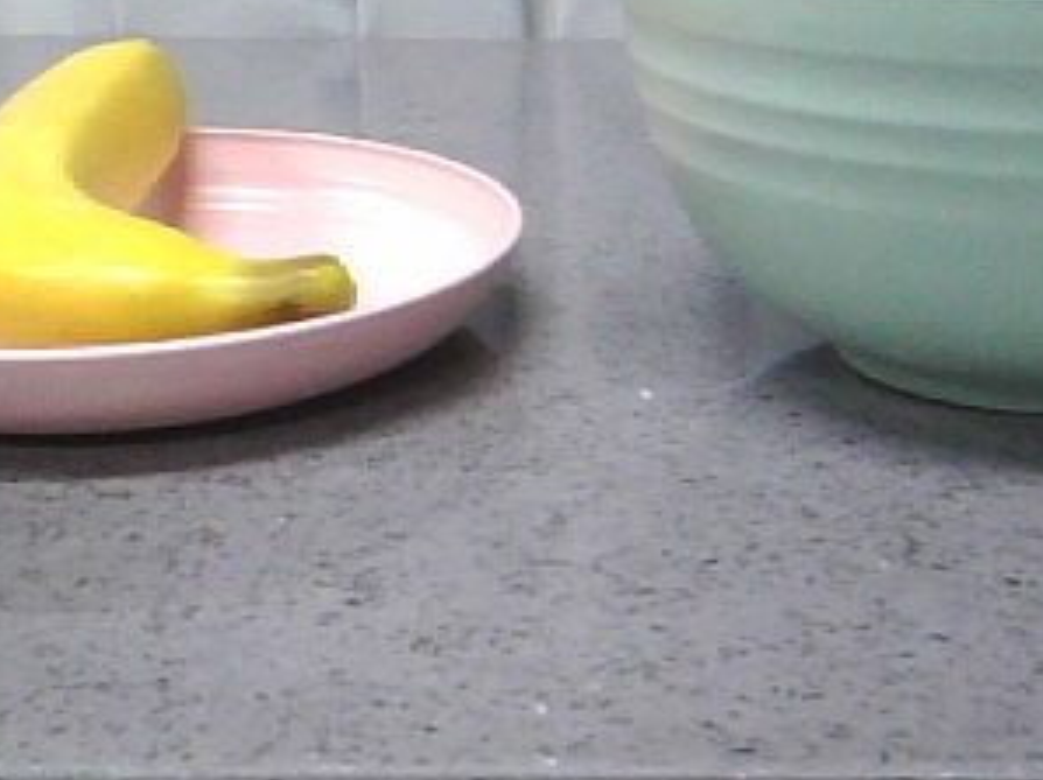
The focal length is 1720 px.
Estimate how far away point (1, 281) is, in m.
0.355
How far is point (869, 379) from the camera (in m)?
0.393
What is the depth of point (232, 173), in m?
0.508
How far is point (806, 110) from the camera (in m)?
0.322
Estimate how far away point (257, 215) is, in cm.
50.3
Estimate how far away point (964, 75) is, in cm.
30.2
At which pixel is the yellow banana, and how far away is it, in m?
(36, 232), 0.358 m
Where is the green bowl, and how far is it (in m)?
(981, 148), 0.308 m
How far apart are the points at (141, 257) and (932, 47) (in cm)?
16.1
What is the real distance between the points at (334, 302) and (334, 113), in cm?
53.0
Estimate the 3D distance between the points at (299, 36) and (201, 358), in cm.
54.1
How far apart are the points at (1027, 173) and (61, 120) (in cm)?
24.4
